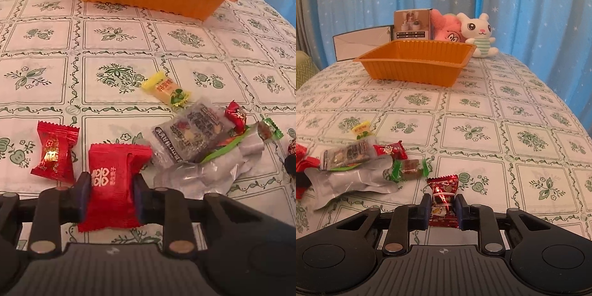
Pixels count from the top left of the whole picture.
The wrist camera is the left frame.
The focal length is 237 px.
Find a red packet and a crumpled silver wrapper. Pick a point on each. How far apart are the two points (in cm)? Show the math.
Red packet: at (115, 174), depth ≈ 14.4 cm
Crumpled silver wrapper: at (208, 172), depth ≈ 16.3 cm
Offset in the image plane ≈ 6.9 cm
Depth offset = 16.3 - 14.4 = 1.9 cm
Straight-line distance = √(offset in the image plane² + depth offset²) = √(6.9² + 1.9²) = 7.2 cm
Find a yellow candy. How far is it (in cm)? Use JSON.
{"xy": [164, 87], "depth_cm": 22.6}
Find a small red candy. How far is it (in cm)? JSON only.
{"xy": [54, 154], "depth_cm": 16.4}
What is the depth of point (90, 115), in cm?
21.3
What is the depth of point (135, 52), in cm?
27.7
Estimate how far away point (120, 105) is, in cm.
22.3
